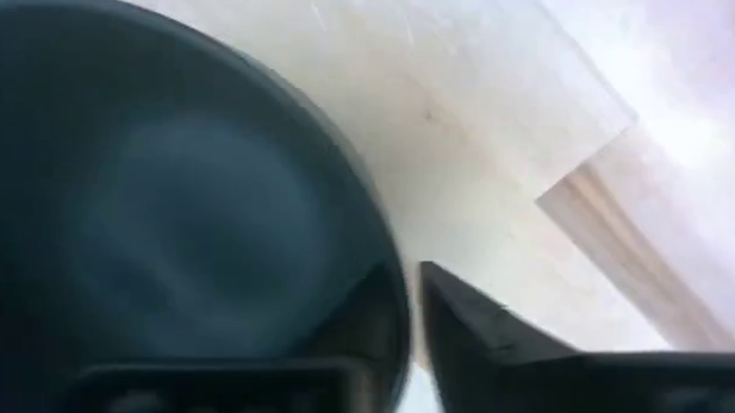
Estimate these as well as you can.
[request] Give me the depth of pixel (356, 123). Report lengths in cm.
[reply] 14.6
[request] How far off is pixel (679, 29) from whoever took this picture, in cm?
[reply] 12.1
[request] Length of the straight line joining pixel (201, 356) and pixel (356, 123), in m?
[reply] 0.111
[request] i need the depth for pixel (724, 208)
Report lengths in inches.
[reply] 5.4
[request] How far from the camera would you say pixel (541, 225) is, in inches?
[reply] 5.9
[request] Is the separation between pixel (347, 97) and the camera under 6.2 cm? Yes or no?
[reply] no
